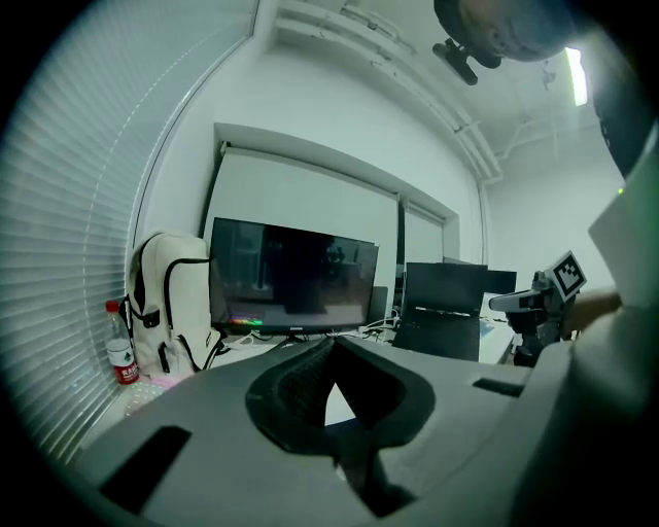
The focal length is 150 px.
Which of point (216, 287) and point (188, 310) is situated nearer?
point (188, 310)

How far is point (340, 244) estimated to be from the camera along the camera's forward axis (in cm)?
57.6

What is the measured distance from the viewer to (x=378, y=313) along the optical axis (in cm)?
84.6

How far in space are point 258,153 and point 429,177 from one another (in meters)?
1.41

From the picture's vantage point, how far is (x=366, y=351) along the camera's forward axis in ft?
0.27

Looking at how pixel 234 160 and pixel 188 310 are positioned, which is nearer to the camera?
pixel 188 310

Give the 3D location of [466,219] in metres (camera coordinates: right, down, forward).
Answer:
(1.691, -0.525, 1.527)

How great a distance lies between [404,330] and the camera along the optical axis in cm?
64.2

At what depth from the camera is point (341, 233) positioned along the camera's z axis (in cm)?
97.3

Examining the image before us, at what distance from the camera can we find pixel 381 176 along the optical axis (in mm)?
1007

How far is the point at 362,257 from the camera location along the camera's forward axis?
61.7 cm

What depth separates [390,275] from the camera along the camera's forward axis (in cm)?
114.7

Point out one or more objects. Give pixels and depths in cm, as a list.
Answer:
- monitor [291,278]: 52.1 cm

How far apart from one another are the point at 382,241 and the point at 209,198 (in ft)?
3.91

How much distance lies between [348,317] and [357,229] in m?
0.62

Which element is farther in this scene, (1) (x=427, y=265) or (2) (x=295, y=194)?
(2) (x=295, y=194)

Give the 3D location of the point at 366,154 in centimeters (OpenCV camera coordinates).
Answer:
(23.3, -70.0, 88.4)

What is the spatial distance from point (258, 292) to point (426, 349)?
683 mm
